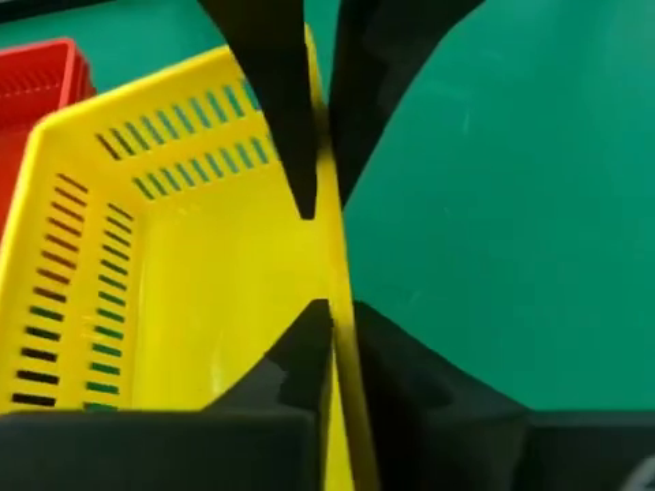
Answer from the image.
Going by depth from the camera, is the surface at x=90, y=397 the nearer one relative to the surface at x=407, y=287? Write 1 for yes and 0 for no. 1
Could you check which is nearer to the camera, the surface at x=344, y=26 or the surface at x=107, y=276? The surface at x=344, y=26
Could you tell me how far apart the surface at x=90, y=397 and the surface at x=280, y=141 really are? 128 millimetres
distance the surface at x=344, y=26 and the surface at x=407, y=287 165 millimetres
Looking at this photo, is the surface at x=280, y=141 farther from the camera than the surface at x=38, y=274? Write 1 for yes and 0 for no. 0
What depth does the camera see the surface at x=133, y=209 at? 202 millimetres
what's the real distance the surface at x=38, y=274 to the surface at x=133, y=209 57 millimetres
